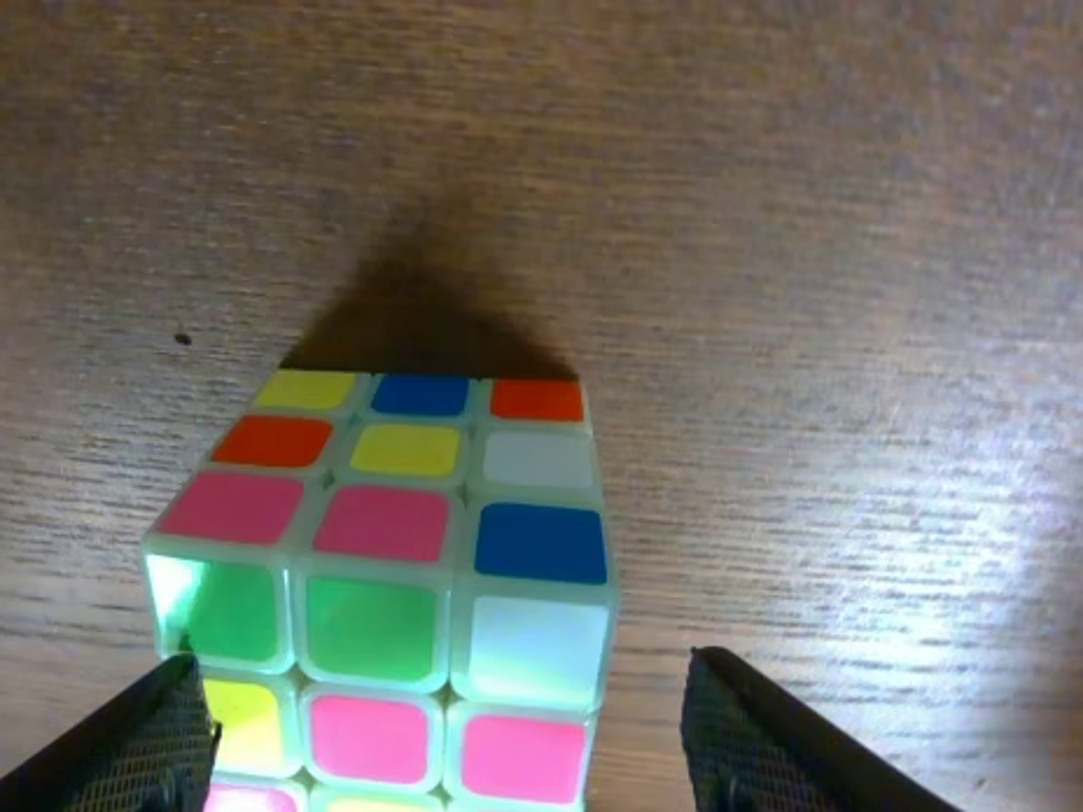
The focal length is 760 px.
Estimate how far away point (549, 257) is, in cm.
12.4
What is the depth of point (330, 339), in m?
0.134
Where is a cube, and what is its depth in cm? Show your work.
Location: (372, 731)
Endpoints: (301, 731), (442, 746)
Size in pixels = √((442 - 301)² + (746 - 731)²) = 142 px
Real size ≈ 1.9 cm
Depth = focal length × real size / size in pixels = 760 × 1.9 / 142 = 10.2 cm
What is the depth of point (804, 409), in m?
0.131
